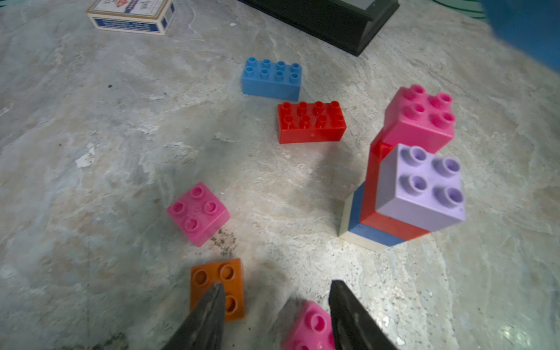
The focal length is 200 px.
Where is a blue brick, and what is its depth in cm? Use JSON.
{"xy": [269, 79], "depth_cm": 20.7}
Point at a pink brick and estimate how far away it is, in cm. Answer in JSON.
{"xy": [199, 213], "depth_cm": 13.9}
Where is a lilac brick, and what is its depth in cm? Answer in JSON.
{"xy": [421, 198], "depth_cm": 9.0}
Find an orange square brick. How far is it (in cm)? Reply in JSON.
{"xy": [224, 271], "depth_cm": 12.1}
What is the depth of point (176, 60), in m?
0.239
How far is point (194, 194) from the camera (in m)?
0.144
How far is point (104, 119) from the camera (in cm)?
19.4
